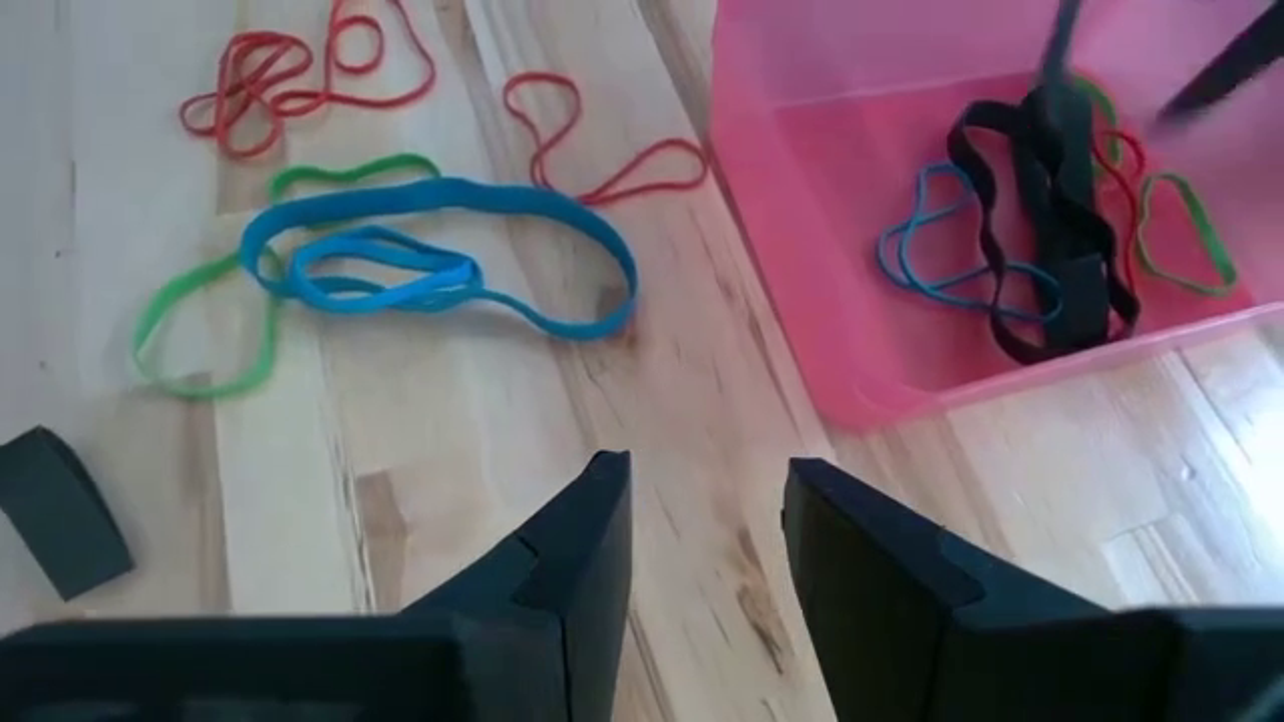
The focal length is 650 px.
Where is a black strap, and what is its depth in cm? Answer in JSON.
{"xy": [1072, 231], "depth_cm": 30.2}
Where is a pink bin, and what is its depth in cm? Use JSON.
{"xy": [849, 77], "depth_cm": 32.8}
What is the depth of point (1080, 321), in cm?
27.8
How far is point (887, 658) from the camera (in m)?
0.069
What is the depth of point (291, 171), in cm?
27.8
